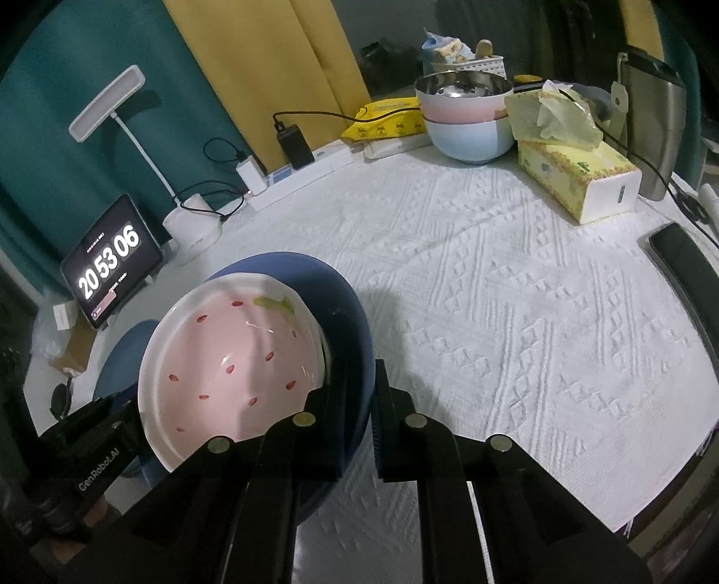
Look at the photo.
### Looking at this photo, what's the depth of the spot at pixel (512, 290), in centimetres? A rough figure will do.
about 18 centimetres

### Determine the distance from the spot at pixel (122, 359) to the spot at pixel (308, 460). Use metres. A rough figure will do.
about 0.37 metres

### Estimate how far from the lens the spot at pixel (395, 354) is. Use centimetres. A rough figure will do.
about 19 centimetres

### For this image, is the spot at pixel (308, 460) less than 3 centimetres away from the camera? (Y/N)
N

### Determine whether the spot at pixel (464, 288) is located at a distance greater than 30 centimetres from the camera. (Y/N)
N

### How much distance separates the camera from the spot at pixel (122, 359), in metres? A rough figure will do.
about 0.27 metres

